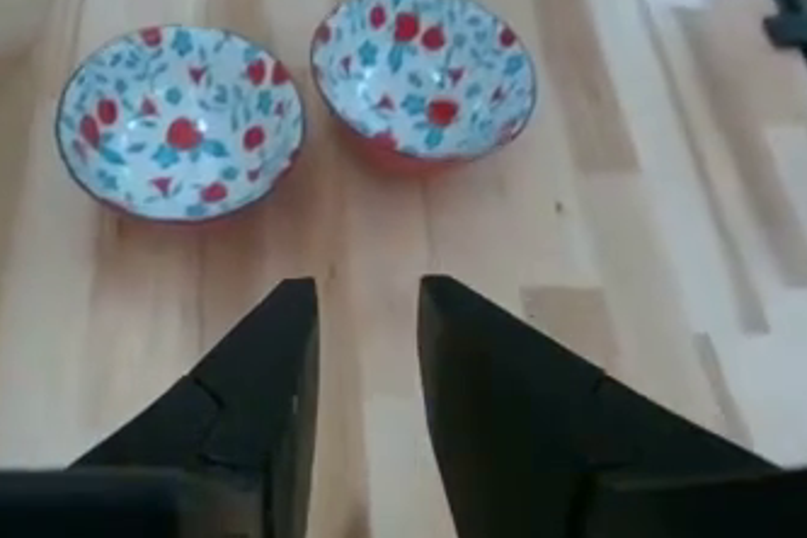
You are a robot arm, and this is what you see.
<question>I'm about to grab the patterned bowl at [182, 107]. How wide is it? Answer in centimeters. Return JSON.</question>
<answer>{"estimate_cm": 12.1}</answer>
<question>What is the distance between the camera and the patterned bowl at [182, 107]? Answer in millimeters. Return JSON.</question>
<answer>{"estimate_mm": 435}</answer>
